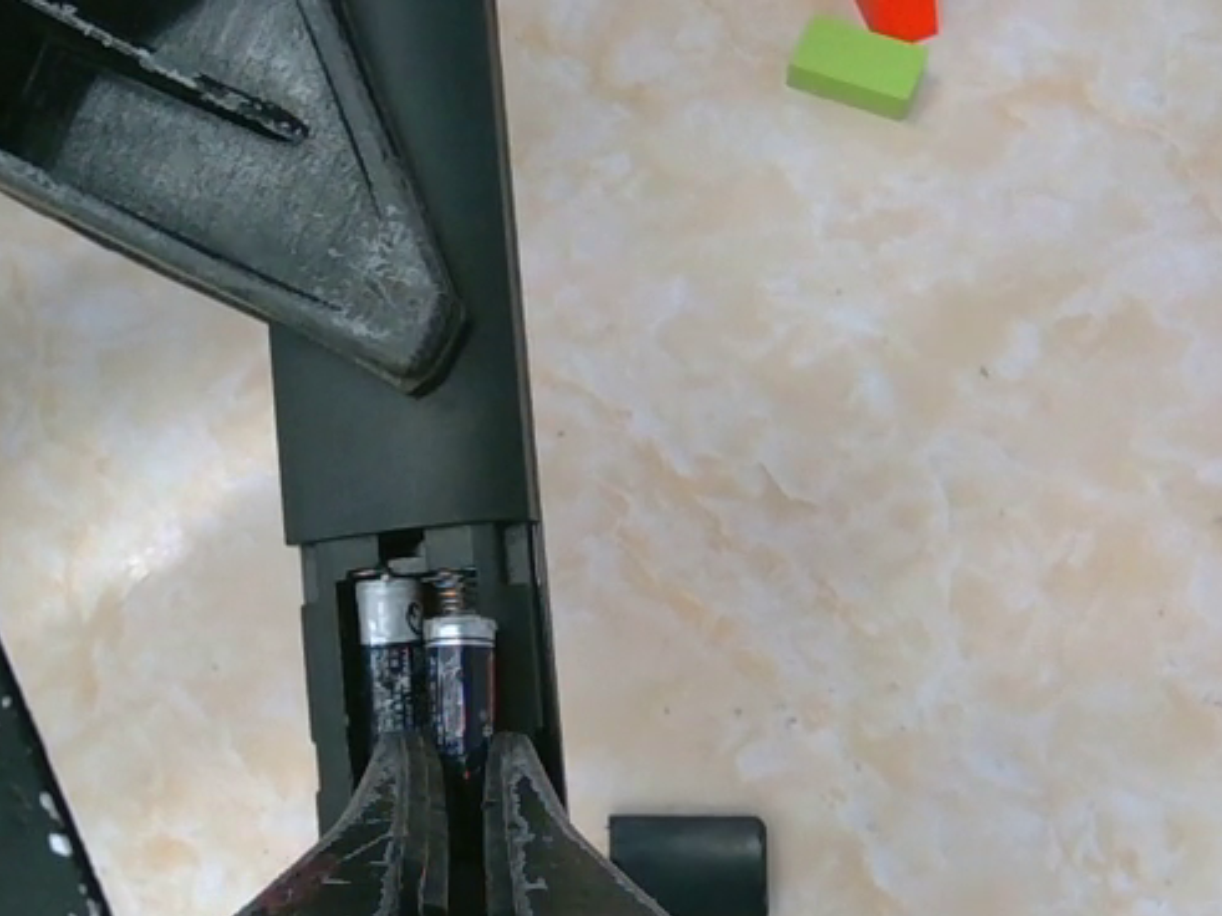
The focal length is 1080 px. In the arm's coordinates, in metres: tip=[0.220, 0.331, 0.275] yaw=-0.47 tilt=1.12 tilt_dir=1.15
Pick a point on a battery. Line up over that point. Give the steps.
Battery: pixel (389, 596)
Where the gripper would land: (558, 828)
Error right in the picture ≈ -0.011 m
Error up in the picture ≈ 0.022 m
Picture right, in the arm's axes = (cos(yaw), sin(yaw)) = (cos(-0.47), sin(-0.47)) = (0.892, -0.453)
Picture up, in the arm's axes = (-sin(yaw), cos(yaw)) = (0.453, 0.892)
Move = error right * picture right + error up * picture up = -0.011 * (0.892, -0.453) + 0.022 * (0.453, 0.892) = (0.000, 0.025) m
Target = tip + move = (0.220, 0.331) + (0.000, 0.025) = (0.220, 0.356) m
Length of the move = sqrt(0.000^2 + 0.025^2) = 0.025 m
Lined up to begin with (within 0.02 m)? 0.025 >= 0.02, so no
